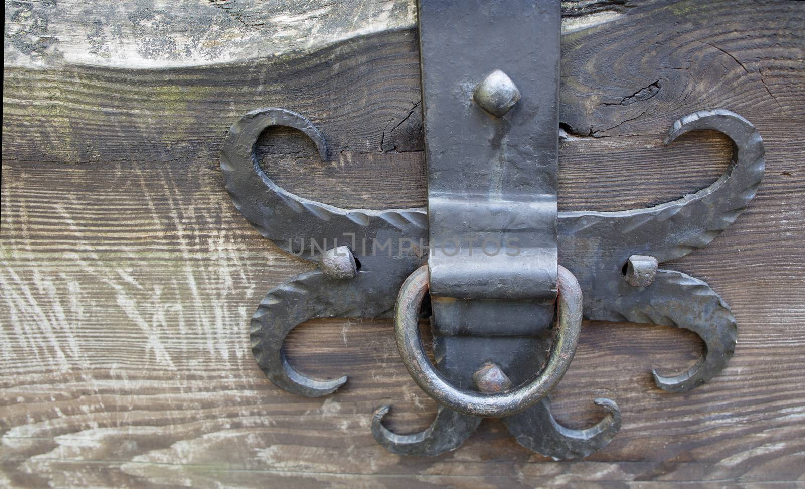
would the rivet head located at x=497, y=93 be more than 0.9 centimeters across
yes

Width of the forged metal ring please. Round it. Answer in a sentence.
A grasp on the forged metal ring requires a jaw opening of about 8 centimeters.

